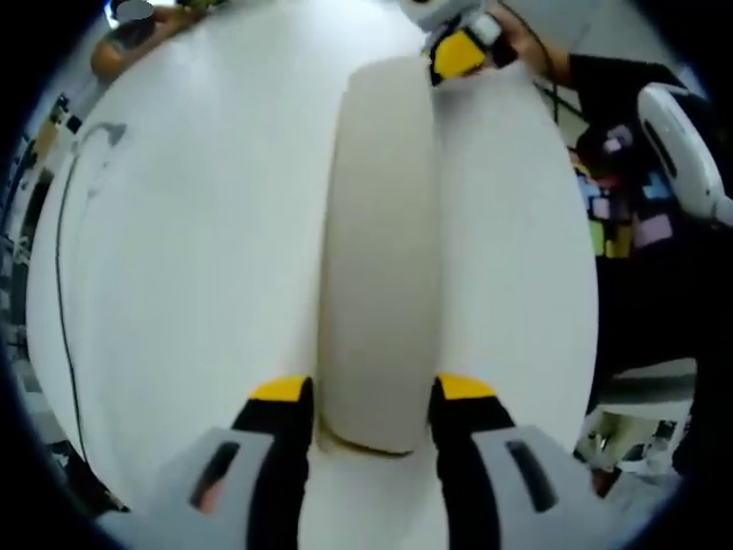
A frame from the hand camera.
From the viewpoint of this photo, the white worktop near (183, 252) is 125 millimeters away.
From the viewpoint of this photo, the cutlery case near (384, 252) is 93 millimeters away.
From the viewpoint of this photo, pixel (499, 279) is 140 millimeters away.
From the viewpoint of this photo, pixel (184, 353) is 112 millimeters away.
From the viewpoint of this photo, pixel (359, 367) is 93 millimeters away.
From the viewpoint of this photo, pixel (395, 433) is 88 millimeters away.
